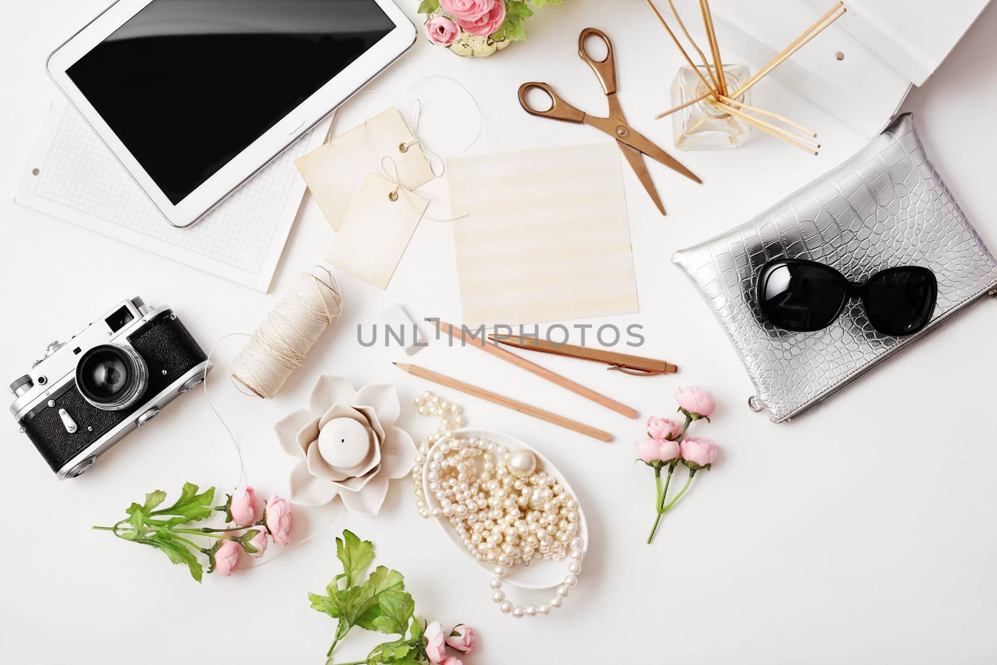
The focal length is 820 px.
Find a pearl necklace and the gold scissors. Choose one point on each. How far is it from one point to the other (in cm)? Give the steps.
Pearl necklace: at (496, 503), depth ~ 62.0 cm
Gold scissors: at (611, 121), depth ~ 64.1 cm
Difference across the image ~ 30.7 cm
Depth difference = 64.1 - 62.0 = 2.1 cm
Distance = sqrt(difference across the image**2 + depth difference**2) = sqrt(30.7**2 + 2.1**2) = 30.8 cm
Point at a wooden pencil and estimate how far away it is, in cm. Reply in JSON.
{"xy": [503, 401], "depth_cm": 63.4}
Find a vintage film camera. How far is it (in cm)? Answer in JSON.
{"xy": [106, 384], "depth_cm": 61.5}
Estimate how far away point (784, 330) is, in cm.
62.1
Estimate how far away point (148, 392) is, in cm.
61.8
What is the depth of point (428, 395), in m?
0.64
